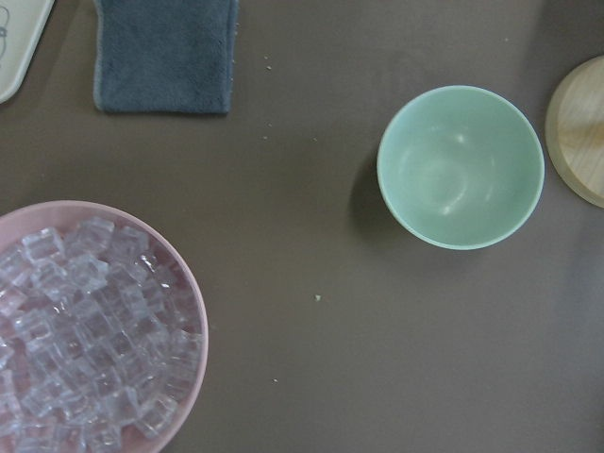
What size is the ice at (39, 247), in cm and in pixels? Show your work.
Actual span ≈ 3.0 cm
Endpoints: (25, 252), (62, 241)
Span in the image = sqrt((62 - 25)^2 + (252 - 241)^2) = 39 px
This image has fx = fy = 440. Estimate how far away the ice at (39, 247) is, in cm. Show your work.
Distance from the camera = focal length * actual span / span in the image = 440 * 3.0 / 39 = 33.8 cm
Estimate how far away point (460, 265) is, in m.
0.402
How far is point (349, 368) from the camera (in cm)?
39.3
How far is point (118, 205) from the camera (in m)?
0.403
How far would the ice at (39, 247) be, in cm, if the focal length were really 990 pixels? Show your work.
Distance from the camera = focal length * actual span / span in the image = 990 * 3.0 / 39 = 76.2 cm
